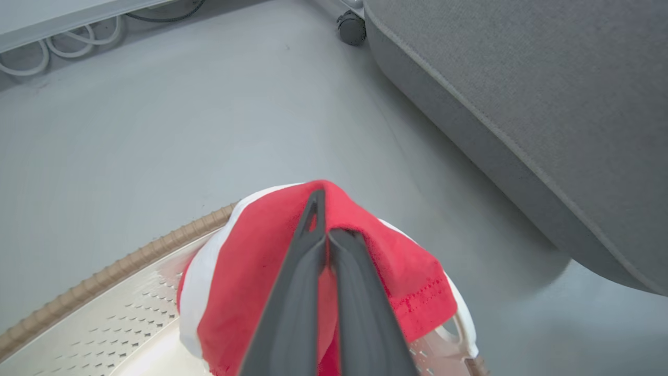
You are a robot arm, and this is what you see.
Estimate the distance from the camera to the surface at (579,349). Measure in millimeters. A rough figure will do.
334 mm
Which is closer to where the photo was taken from, the surface at (438,204) or the surface at (422,85)?
the surface at (422,85)
How far would I have to move to get from the surface at (74,126) to the surface at (63,36) in a straight line? Measure in millimeters. A rough figure will do.
152 mm
